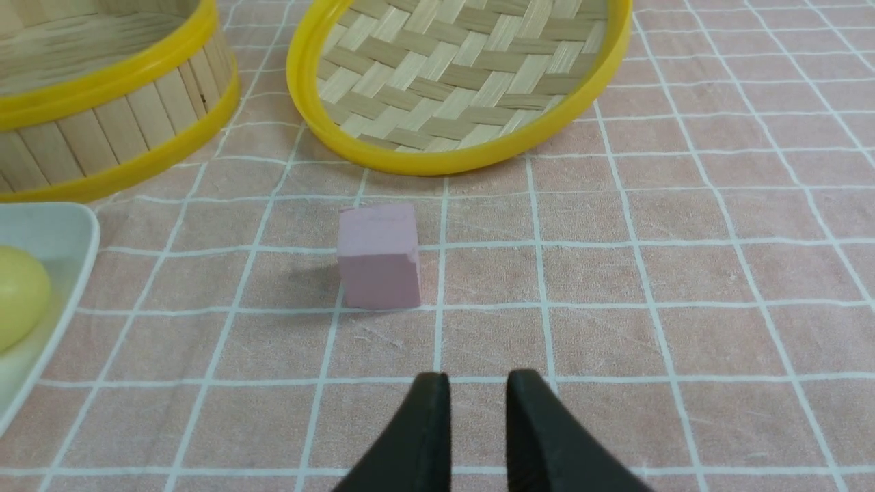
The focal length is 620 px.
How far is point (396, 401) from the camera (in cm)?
24.9
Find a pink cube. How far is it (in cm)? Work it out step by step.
Location: (378, 241)
Edges: (374, 205), (381, 309)
Span in the image = √((381 - 374)² + (309 - 205)²) = 104 px
Real span ≈ 4.8 cm
Distance from the camera = focal length × real span / span in the image = 620 × 4.8 / 104 = 28.6 cm
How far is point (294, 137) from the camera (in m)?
0.396
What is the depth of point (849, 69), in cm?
42.5
